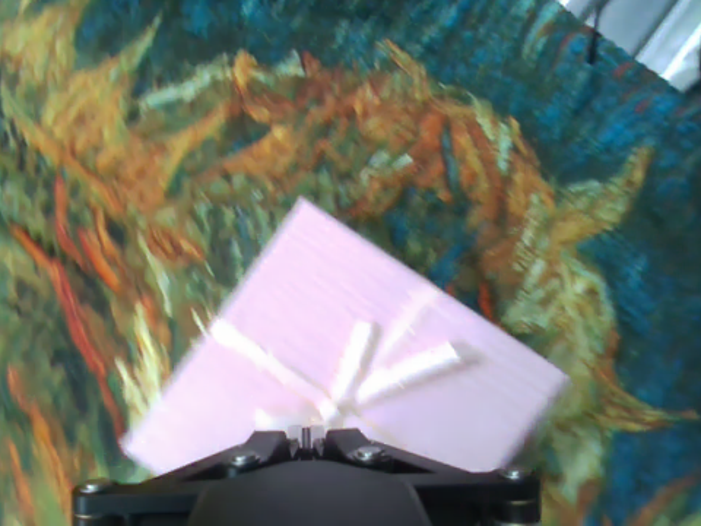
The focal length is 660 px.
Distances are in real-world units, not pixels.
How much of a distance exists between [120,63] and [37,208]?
0.097 m

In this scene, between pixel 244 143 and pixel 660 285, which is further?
pixel 660 285

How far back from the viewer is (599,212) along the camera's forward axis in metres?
0.425

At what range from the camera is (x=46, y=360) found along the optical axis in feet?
1.251

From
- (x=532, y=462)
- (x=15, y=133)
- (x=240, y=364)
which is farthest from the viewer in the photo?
(x=532, y=462)

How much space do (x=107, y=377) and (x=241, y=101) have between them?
0.599ft

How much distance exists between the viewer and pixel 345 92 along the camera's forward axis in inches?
15.70

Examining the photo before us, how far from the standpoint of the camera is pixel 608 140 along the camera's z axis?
0.423 metres

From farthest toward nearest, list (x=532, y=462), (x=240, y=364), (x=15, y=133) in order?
(x=532, y=462) → (x=15, y=133) → (x=240, y=364)

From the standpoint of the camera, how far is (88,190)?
1.242 feet

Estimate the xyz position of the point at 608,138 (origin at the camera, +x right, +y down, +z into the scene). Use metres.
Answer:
(0.161, -0.078, 0.423)

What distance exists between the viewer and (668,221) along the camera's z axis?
431 millimetres

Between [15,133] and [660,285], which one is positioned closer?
[15,133]

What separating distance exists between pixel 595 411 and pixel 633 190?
142 millimetres

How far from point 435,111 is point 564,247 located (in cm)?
11.8

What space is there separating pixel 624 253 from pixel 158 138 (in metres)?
0.297

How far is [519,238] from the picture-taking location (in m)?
0.418

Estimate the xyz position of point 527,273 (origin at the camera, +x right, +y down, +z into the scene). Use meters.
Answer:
(0.111, 0.007, 0.419)

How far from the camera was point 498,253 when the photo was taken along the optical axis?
0.416 metres

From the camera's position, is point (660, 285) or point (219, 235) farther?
point (660, 285)

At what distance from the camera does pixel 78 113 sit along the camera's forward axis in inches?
14.81

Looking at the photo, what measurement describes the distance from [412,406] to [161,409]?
0.121m

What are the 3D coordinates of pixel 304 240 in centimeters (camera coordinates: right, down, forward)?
(-2.2, -1.1, 31.9)
